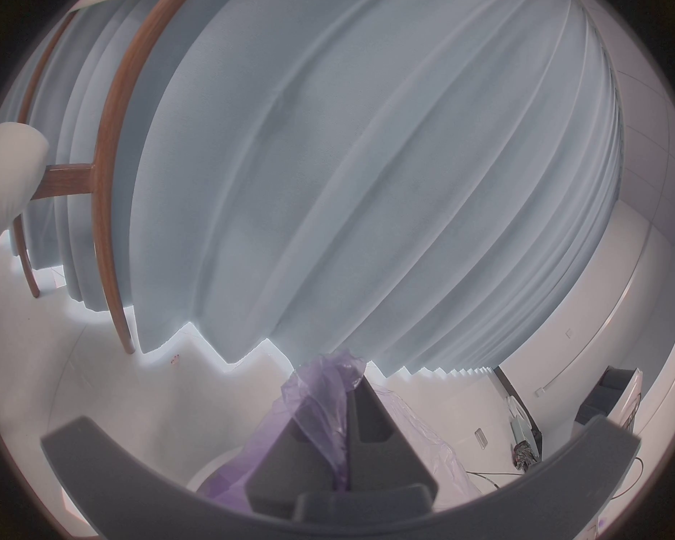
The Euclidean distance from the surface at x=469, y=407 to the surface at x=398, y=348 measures 0.821 m.
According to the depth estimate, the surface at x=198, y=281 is 0.292 m from the camera.
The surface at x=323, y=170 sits 0.196 m from the camera.
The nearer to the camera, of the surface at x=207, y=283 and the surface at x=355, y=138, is the surface at x=355, y=138.
